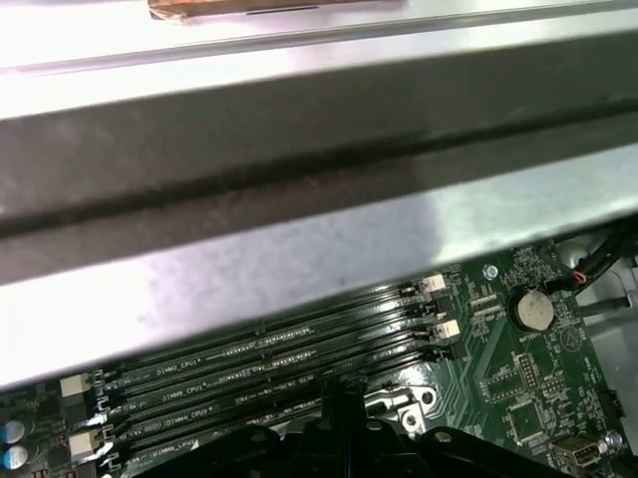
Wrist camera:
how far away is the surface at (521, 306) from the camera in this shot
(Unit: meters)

Roughly 0.195 m from the viewpoint.

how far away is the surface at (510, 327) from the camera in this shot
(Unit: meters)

Roughly 0.198 m from the viewpoint.

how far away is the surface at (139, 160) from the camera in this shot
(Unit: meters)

Roughly 0.028 m from the viewpoint.

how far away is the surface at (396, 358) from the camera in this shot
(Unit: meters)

Roughly 0.182 m from the viewpoint.

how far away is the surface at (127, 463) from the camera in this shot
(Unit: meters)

Roughly 0.155 m from the viewpoint.

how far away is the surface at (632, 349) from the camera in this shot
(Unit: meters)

Roughly 0.224 m from the viewpoint.

